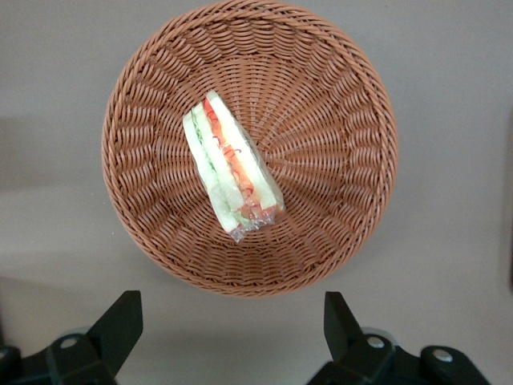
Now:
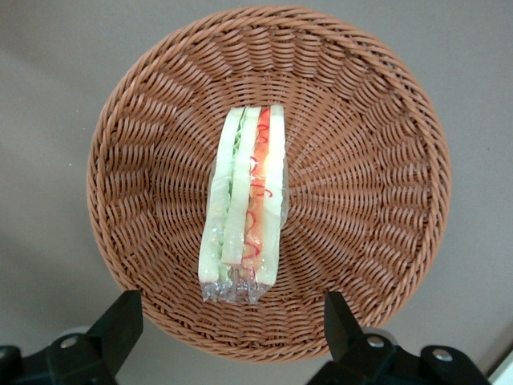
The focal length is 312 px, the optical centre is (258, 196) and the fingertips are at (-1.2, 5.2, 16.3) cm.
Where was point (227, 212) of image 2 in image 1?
[217, 180]
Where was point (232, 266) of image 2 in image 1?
[240, 209]
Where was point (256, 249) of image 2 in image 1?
[249, 189]
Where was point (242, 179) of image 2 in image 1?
[216, 154]
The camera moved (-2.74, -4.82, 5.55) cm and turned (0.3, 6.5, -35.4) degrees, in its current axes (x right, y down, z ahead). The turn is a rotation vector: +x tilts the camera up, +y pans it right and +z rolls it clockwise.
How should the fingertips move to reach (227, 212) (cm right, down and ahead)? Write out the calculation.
Same point in image 1: (217, 180)
Lens distortion: small
Corrected for the turn = (217, 180) rotated by (-0.3, -6.5, 35.4) degrees = (199, 149)
Parallax in y = 149 - 212 = -63 px
Pixels from centre = 149 - 196 = -47 px
Depth = (focal length * move down - pixels from centre * move ahead) / parallax = (312 * (-4.82) - (-47) * 5.55) / (-63) = (-1503.84 - (-260.85)) / (-63) = -1242.99 / (-63) = 19.7 cm
Right of the camera = (x - centre x) * depth / focal length = (227 - 258) * 19.7 / 312 = -2.0 cm
Down from the camera = (y - centre y) * depth / focal length = (212 - 196) * 19.7 / 312 = 1.0 cm
Offset = (right, down, depth) - fingertips = (-2.0, 1.0, 19.7) - (-1.2, 5.2, 16.3) = (-0.8, -4.2, 3.4) cm
Between the fingers? no
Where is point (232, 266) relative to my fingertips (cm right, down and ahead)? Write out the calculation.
Same point in image 1: (240, 209)
Lens distortion: small
Corrected for the turn = (240, 209) rotated by (-0.3, -6.5, 35.4) degrees = (202, 187)
Parallax in y = 187 - 266 = -79 px
Pixels from centre = 187 - 196 = -9 px
Depth = (focal length * move down - pixels from centre * move ahead) / parallax = (312 * (-4.82) - (-9) * 5.55) / (-79) = (-1503.84 - (-49.95)) / (-79) = -1453.89 / (-79) = 18.4 cm
Right of the camera = (x - centre x) * depth / focal length = (232 - 258) * 18.4 / 312 = -1.5 cm
Down from the camera = (y - centre y) * depth / focal length = (266 - 196) * 18.4 / 312 = 4.1 cm
Offset = (right, down, depth) - fingertips = (-1.5, 4.1, 18.4) - (-1.2, 5.2, 16.3) = (-0.3, -1.1, 2.1) cm
Between the fingers? no
